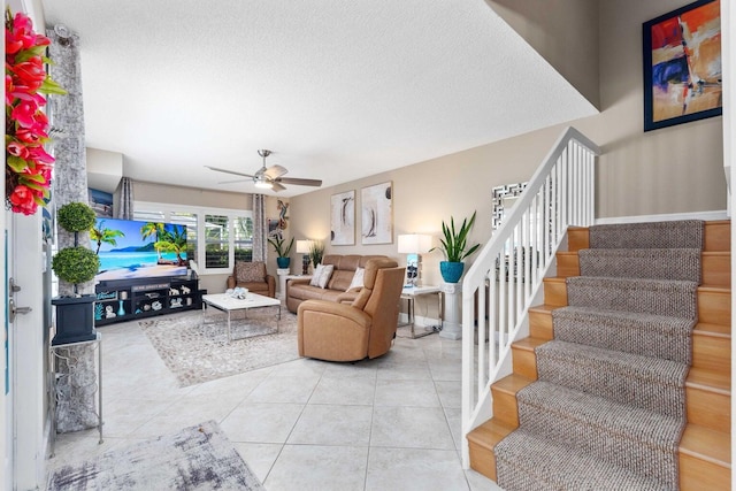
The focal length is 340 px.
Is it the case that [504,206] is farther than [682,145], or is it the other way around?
[504,206]

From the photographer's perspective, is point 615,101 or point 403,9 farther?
point 615,101

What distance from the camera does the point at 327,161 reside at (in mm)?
4852

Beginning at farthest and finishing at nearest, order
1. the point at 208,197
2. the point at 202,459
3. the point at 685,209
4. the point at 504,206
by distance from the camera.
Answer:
the point at 208,197, the point at 504,206, the point at 685,209, the point at 202,459

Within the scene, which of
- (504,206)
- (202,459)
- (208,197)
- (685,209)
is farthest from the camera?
(208,197)

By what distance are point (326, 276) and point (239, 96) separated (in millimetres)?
3506

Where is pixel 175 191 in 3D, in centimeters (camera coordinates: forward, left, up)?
(652, 365, 102)

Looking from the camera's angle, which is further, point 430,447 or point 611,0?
point 611,0

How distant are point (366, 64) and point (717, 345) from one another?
98.0 inches

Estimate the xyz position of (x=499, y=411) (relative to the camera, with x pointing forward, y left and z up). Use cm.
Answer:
(186, -71, -89)

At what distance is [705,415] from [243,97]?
11.3 feet

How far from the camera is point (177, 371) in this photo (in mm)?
3086

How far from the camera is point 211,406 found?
2.43 m

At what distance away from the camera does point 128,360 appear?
11.3 feet

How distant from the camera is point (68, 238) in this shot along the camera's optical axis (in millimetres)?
2053

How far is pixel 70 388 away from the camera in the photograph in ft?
6.73

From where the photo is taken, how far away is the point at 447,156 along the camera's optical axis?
15.2ft

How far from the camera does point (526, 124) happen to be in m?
3.53

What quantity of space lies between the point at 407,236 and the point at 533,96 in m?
2.18

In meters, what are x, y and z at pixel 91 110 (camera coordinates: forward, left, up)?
(3.16, 2.54, 1.24)

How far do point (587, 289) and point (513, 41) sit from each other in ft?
5.30

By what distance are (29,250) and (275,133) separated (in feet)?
8.30

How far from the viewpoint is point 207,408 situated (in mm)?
2393
